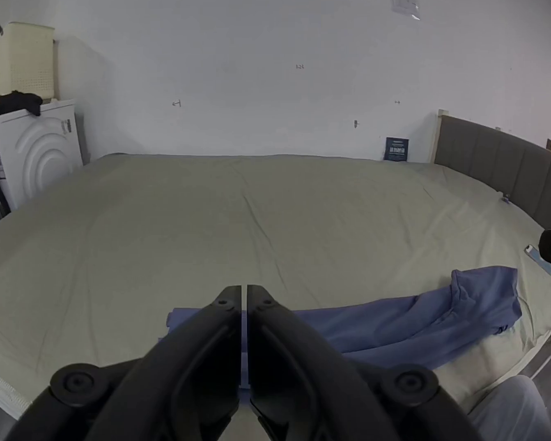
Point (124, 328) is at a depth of 28.7 cm.
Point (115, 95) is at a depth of 94.6 cm.
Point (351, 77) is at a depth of 106.1 cm.
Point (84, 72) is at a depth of 83.0 cm.
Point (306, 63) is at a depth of 100.3 cm.
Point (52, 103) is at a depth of 64.9 cm.
